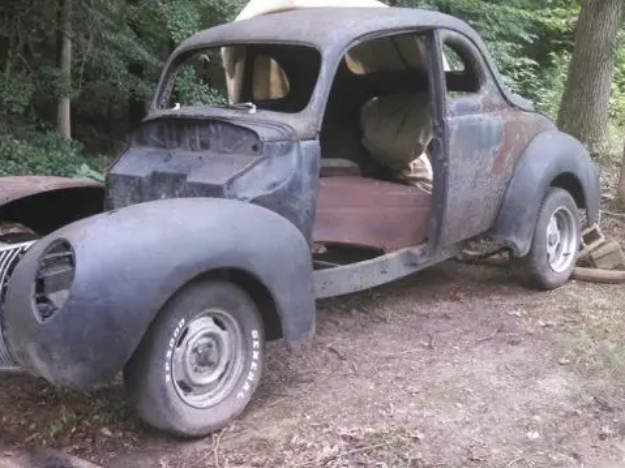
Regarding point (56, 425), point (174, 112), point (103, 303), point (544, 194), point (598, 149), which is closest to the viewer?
point (103, 303)

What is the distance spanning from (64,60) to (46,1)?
1.12m

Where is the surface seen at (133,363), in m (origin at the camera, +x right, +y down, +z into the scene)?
(-0.80, 0.58, 3.65)

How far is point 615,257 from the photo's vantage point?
6621 mm

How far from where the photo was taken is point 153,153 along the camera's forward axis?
4.96 meters

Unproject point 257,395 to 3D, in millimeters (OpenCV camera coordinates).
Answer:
(-291, 859, 4360)

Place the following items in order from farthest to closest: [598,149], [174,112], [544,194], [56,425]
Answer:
1. [598,149]
2. [544,194]
3. [174,112]
4. [56,425]

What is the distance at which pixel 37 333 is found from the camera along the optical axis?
3402 mm

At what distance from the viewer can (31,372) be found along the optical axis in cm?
358

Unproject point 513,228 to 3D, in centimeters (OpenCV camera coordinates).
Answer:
(143, -4, 591)

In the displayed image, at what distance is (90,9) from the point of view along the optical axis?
379 inches

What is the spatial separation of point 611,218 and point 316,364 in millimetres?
4432

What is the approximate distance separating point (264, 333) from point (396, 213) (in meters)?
1.62

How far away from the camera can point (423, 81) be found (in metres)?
6.33

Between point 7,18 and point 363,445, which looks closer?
point 363,445

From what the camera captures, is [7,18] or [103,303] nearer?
[103,303]

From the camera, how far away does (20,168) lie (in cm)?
859

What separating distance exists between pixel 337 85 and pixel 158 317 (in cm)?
327

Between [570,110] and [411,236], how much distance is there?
7.18 m

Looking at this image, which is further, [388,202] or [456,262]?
[456,262]

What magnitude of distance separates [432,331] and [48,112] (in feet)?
23.5

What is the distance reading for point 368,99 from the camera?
21.2 ft

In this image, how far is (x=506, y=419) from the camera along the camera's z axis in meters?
4.09
